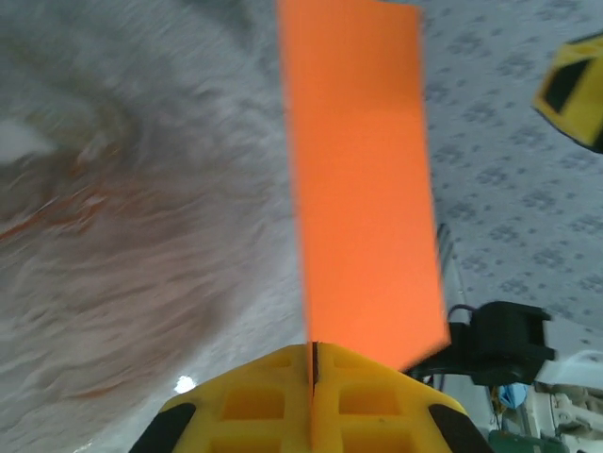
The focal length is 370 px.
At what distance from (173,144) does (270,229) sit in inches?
3.80

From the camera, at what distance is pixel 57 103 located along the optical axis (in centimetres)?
16.6

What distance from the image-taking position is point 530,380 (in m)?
0.401

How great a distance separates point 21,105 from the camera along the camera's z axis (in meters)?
0.155

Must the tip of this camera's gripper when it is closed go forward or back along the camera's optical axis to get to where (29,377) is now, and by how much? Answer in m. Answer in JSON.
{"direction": "forward", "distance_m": 0.052}

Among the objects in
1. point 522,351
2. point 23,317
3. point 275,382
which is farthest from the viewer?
point 522,351

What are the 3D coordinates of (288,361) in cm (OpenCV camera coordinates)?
(-0.4, 2.9, 7.9)

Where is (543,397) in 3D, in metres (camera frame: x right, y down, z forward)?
(0.777, 0.559, 1.198)

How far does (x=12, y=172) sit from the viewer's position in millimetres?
149

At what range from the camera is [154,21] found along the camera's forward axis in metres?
0.216

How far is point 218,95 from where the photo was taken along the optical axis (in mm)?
253

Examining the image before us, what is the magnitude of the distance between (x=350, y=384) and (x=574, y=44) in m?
0.218

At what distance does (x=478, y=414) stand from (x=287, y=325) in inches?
26.29

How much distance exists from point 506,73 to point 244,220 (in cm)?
55.2

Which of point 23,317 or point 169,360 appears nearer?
point 23,317

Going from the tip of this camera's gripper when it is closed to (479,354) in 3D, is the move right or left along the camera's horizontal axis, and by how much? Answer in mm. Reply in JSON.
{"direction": "right", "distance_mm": 193}

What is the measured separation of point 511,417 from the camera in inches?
41.40

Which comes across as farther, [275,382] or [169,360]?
[169,360]

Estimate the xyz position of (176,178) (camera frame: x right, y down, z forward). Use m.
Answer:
(-0.076, -0.028, 0.216)

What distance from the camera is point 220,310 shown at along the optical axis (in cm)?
23.1

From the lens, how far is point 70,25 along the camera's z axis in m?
0.176

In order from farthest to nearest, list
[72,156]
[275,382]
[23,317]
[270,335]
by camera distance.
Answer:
[270,335] > [72,156] > [23,317] > [275,382]

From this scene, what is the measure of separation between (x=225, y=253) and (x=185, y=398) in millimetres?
180

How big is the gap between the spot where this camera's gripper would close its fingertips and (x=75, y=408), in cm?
12.7

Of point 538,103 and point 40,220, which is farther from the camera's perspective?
point 538,103

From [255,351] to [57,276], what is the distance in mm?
135

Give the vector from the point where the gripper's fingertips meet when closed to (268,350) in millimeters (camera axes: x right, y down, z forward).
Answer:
(-28, 53, 170)
